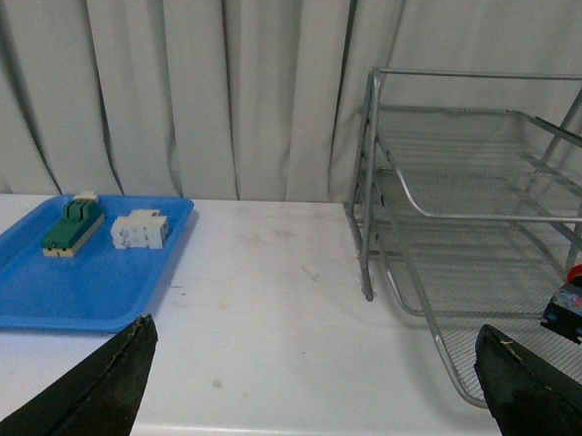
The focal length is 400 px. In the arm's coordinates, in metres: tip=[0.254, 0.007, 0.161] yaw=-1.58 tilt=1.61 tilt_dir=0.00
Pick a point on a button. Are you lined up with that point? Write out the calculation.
Button: pixel (571, 309)
Where the gripper would land, going straight down: below the picture
Offset right in the picture ≈ 0.240 m
Offset up in the picture ≈ 0.178 m
Picture right, in the arm's axes = (cos(yaw), sin(yaw)) = (cos(-1.58), sin(-1.58)) = (-0.009, -1.000)
Picture up, in the arm's axes = (-sin(yaw), cos(yaw)) = (1.000, -0.009)
Move = offset right × picture right + offset up × picture up = 0.240 × (-0.009, -1.000) + 0.178 × (1.000, -0.009) = (0.176, -0.242) m
Target = tip + move = (0.254, 0.007) + (0.176, -0.242) = (0.430, -0.235) m
Length of the move = √(0.176² + (-0.242)²) = 0.299 m
Lined up (within 0.02 m)? 0.299 ≥ 0.02, so no
